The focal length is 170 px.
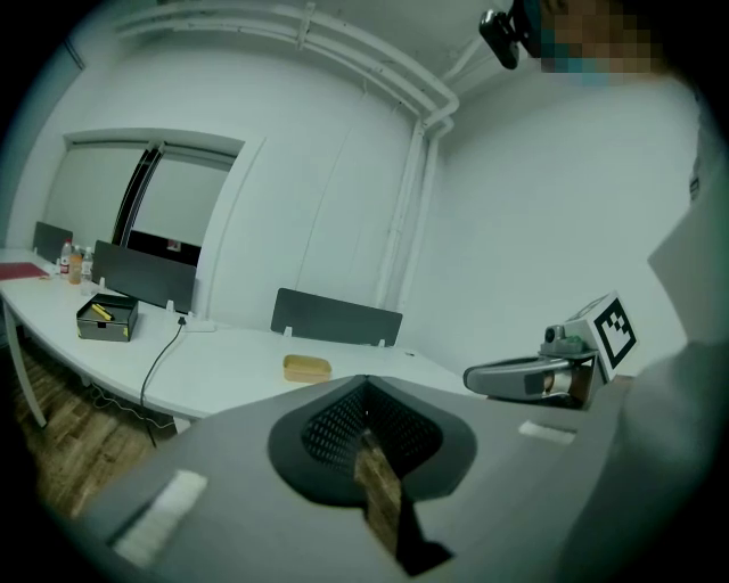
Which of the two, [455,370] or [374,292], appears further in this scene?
[374,292]

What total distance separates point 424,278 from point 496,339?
0.66 m

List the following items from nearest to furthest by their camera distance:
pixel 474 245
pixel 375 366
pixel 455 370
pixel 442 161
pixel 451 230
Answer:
pixel 375 366 → pixel 455 370 → pixel 474 245 → pixel 451 230 → pixel 442 161

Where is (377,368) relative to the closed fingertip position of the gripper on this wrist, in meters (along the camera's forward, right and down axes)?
(0.668, 0.052, 0.318)

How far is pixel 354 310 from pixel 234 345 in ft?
2.10

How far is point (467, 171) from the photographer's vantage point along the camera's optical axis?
1133 millimetres

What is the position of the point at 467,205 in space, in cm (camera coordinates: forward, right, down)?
(109.1, 76.2, -63.5)

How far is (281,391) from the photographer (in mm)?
437

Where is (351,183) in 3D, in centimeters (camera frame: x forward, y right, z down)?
(105.7, -9.2, -72.8)

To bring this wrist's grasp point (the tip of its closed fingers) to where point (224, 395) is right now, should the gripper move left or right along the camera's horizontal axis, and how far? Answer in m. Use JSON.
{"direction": "left", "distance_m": 0.365}

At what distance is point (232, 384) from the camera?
379 mm

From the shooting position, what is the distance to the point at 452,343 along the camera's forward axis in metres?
0.98

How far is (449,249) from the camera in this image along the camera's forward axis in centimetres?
115.5

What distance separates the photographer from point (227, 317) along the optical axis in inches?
31.12

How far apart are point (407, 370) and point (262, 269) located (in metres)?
0.95

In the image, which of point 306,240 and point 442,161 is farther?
point 442,161

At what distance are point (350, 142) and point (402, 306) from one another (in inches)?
49.64

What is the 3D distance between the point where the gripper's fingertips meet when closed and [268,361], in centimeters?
62.4

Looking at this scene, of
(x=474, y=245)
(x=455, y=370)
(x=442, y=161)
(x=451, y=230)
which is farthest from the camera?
(x=442, y=161)

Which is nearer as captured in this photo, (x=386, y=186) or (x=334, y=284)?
(x=334, y=284)

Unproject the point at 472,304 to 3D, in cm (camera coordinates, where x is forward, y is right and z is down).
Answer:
(94.0, 64.8, 8.4)

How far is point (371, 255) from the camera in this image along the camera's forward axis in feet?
3.86

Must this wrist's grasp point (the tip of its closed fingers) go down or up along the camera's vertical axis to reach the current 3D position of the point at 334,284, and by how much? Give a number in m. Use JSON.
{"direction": "up", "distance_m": 0.095}

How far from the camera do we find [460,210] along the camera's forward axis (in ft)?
3.73

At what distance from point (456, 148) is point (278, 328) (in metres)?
2.12

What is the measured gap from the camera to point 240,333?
70.2cm

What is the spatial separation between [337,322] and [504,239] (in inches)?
43.65
